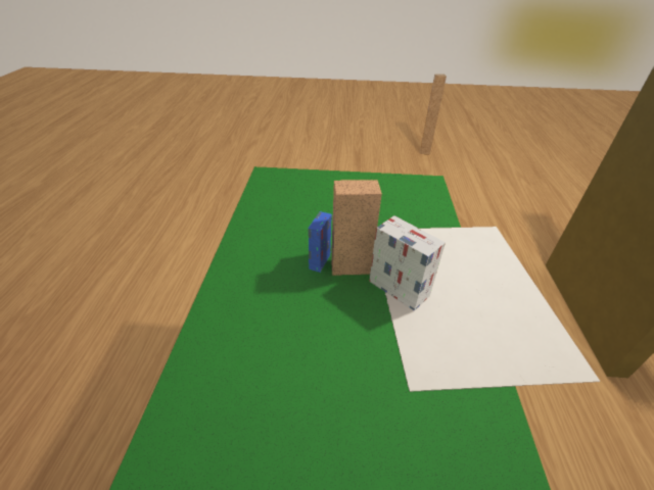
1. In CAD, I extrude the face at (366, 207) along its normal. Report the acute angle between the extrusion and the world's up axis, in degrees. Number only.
90
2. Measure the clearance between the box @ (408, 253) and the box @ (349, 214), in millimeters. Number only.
13
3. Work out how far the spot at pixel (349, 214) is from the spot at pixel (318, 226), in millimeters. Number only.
80
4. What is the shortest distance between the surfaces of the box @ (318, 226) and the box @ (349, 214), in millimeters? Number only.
8
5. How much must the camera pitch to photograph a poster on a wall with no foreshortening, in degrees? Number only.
40
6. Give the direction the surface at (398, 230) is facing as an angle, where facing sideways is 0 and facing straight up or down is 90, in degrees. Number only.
90
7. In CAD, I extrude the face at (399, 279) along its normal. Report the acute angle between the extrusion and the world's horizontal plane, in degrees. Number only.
0
